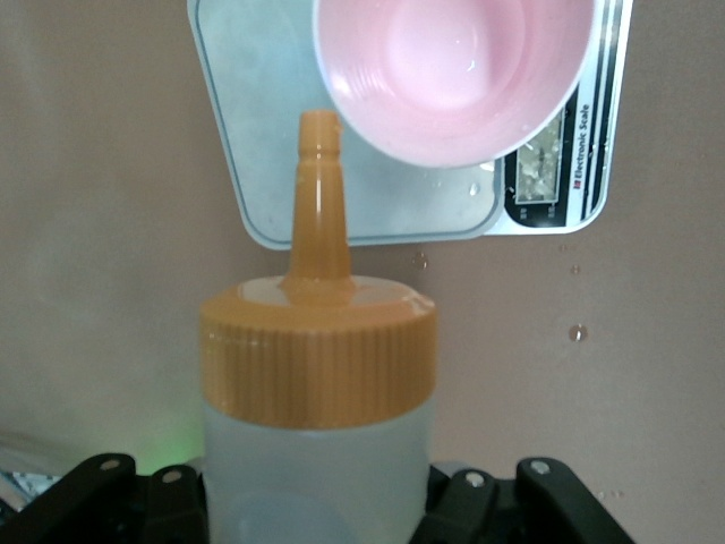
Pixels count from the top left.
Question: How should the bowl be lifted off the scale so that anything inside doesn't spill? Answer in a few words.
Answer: Keep it level, lift slowly

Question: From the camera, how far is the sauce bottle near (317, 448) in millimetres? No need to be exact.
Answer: 86

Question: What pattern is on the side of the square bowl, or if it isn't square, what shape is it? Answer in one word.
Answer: Round

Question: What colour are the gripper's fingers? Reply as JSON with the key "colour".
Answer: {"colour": "black"}

